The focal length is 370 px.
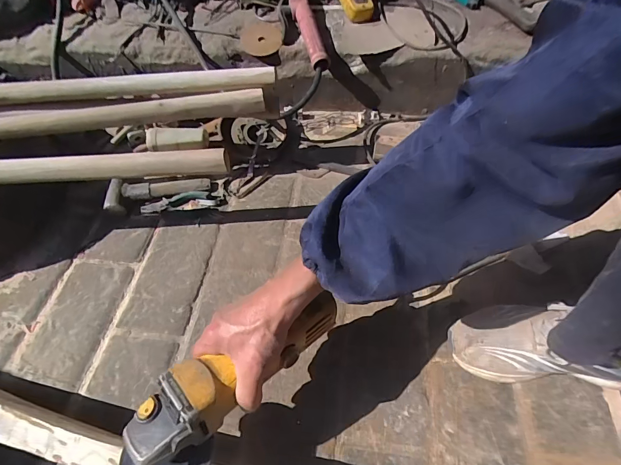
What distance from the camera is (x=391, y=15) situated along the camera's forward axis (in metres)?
0.838

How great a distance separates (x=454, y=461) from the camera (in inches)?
18.69

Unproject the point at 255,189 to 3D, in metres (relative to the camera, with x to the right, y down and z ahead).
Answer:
(-0.113, -0.089, 0.756)

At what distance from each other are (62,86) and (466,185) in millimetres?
669

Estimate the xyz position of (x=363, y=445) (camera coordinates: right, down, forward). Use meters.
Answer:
(0.070, 0.283, 0.488)

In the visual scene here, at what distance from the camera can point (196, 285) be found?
633mm

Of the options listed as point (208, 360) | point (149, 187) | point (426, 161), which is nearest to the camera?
point (426, 161)

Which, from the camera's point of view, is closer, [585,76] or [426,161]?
[585,76]

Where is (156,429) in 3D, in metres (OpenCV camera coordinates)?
(-0.149, 0.191, 0.356)

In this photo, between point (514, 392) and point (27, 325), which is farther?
point (27, 325)

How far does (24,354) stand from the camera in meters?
0.575

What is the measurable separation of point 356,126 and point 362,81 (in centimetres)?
9.9

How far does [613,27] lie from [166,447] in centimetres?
46.3

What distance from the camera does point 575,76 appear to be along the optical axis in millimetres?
221

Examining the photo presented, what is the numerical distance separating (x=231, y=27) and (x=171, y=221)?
485mm

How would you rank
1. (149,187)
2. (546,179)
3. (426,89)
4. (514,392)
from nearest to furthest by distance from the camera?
(546,179) < (514,392) < (149,187) < (426,89)

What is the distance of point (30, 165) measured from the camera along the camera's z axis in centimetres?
53.9

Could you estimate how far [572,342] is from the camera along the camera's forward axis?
0.357 metres

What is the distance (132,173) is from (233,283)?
0.235 m

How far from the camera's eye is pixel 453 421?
50.1 cm

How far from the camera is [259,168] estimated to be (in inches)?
31.45

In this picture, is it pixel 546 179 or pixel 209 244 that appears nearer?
pixel 546 179

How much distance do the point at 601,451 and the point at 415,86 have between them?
0.713 metres
